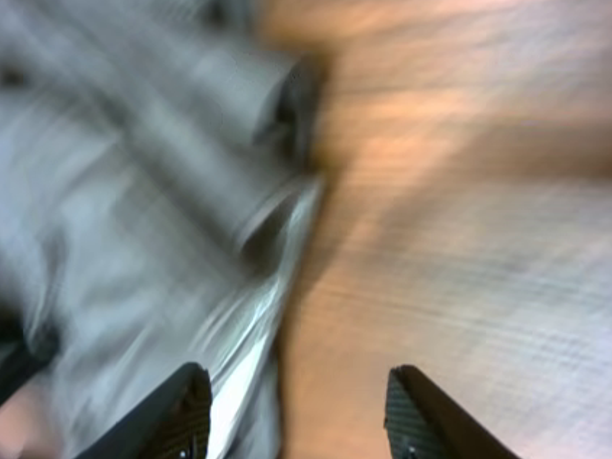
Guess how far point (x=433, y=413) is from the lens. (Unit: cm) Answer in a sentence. Measured from the camera, point (x=433, y=413) is 7.1 centimetres away.
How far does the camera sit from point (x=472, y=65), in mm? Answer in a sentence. The distance from the camera to point (x=472, y=65) is 109 millimetres.
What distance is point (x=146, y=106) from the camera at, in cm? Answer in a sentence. From the viewpoint of this photo, point (x=146, y=106) is 17.9 centimetres away.
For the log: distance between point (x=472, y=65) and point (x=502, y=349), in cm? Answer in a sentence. The distance of point (x=472, y=65) from point (x=502, y=349) is about 7.9 centimetres.
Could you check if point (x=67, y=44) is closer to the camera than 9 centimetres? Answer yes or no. no
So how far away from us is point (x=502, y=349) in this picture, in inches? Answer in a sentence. From where the picture was taken, point (x=502, y=349) is about 5.3 inches away.
